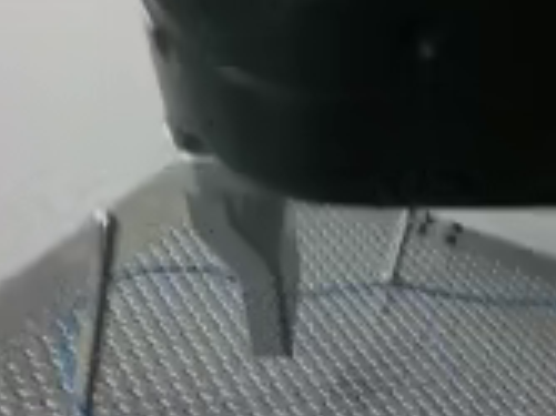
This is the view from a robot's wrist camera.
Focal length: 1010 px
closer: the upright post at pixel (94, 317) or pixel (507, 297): the upright post at pixel (94, 317)
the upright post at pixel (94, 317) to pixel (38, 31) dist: 1108 millimeters
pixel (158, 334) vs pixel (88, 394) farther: pixel (158, 334)
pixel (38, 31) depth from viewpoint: 1632 millimeters
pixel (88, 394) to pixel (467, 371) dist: 306 millimeters
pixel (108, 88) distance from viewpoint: 1624 millimeters
